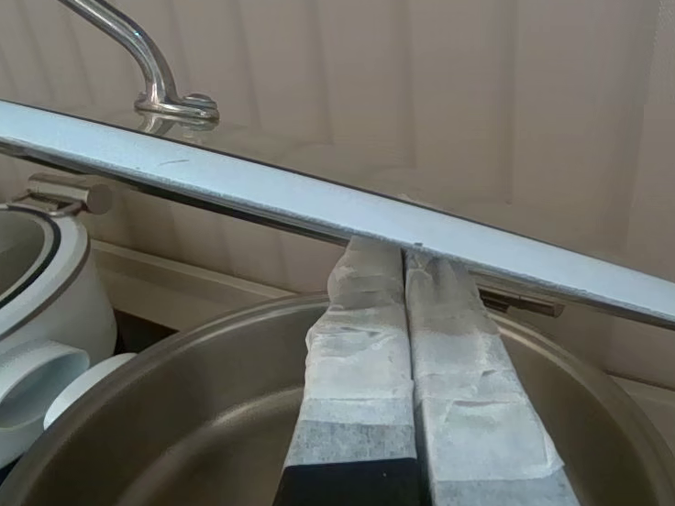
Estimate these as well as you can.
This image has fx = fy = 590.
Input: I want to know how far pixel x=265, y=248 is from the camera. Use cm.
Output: Around 59.2cm.
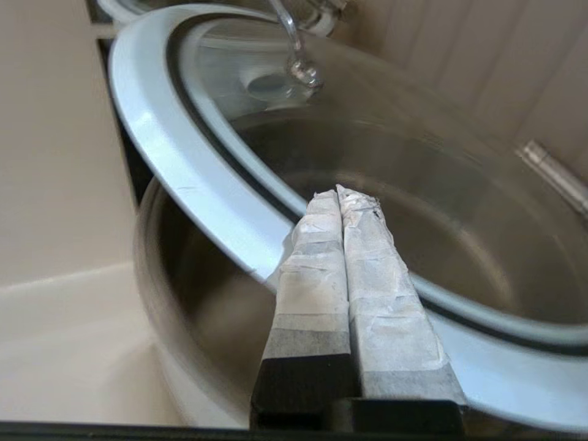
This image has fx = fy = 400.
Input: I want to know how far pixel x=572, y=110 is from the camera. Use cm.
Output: Around 40.0cm.
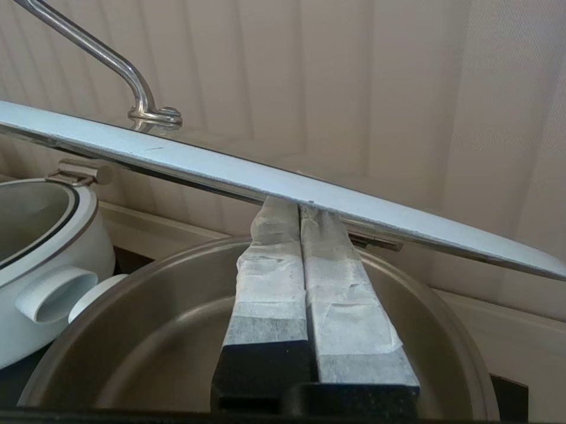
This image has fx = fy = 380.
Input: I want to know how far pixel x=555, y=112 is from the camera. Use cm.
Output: Around 31.6cm.
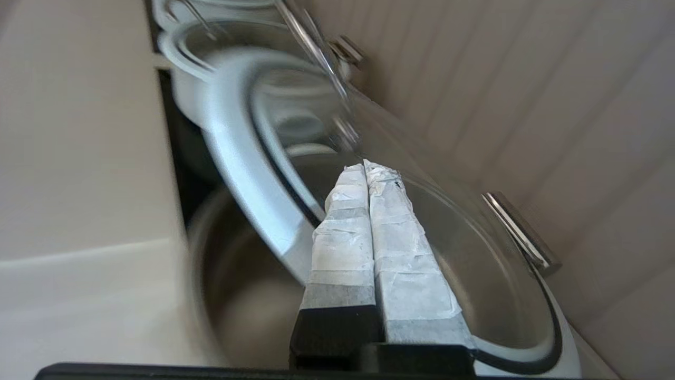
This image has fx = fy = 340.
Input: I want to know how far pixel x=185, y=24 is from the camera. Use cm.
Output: Around 60.6cm.
